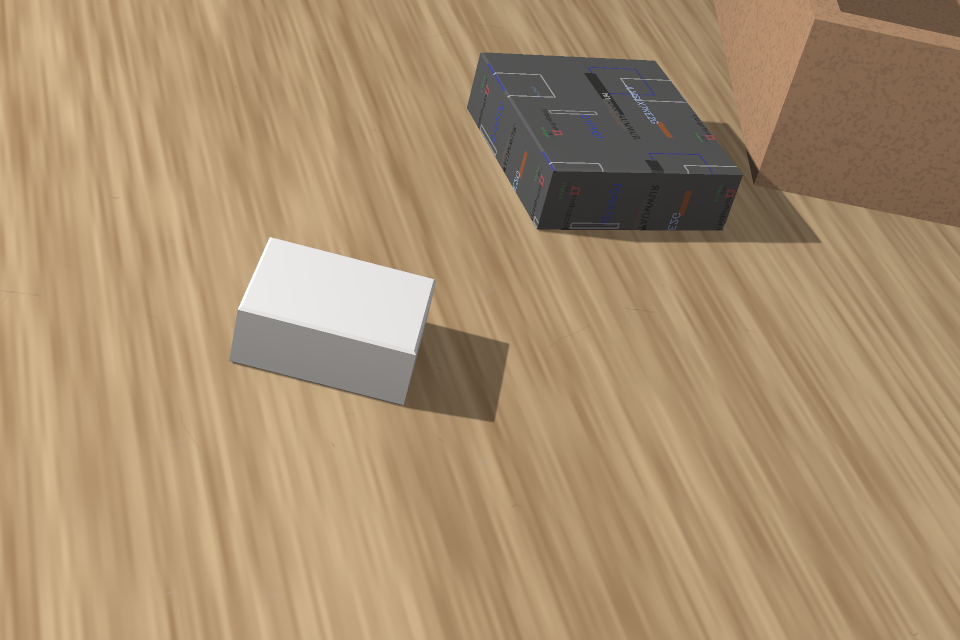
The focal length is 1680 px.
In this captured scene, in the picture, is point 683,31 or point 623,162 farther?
point 683,31

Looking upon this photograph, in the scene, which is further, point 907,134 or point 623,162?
point 907,134

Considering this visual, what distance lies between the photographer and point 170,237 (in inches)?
22.03

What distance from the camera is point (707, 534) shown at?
0.50m

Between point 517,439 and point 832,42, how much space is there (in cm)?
22.7

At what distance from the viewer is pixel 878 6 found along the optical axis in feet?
2.81

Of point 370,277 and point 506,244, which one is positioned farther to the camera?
point 506,244

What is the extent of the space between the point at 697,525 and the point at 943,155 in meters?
0.24

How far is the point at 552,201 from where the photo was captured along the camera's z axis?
607 mm

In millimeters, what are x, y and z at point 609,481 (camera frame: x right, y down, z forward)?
(39, 49, 507)

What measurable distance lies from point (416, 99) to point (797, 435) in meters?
0.22

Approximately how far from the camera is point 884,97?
0.65 metres

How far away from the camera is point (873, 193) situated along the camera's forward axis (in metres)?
0.68

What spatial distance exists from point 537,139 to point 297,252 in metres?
0.12

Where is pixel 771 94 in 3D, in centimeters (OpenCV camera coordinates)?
(11.8, -9.1, 67.8)

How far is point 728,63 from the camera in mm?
765

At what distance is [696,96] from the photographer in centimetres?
73.2

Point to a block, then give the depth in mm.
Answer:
[332, 321], 505 mm
